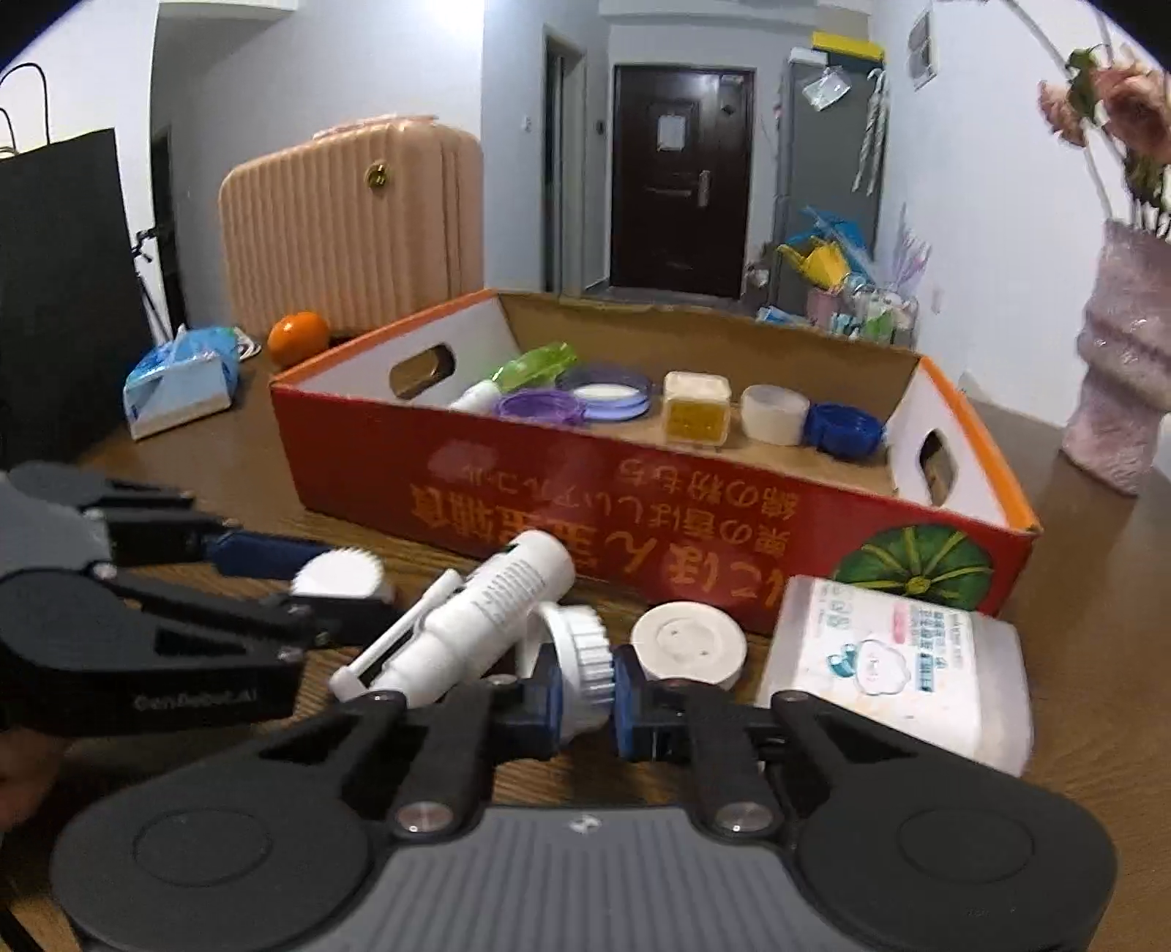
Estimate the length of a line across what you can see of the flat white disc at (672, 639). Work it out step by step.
Real size ≈ 4.0 cm
Edge pixels: (631, 634), (746, 650)
Size in pixels = sqrt((746 - 631)^2 + (650 - 634)^2) = 116 px
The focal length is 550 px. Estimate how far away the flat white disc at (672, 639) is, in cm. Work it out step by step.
Distance = focal length * real size / size in pixels = 550 * 4.0 / 116 = 19.0 cm
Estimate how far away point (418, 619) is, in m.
0.169
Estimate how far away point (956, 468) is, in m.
0.210
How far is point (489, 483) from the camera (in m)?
0.200
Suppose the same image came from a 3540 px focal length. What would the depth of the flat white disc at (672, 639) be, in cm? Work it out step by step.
Distance = focal length * real size / size in pixels = 3540 * 4.0 / 116 = 122.1 cm
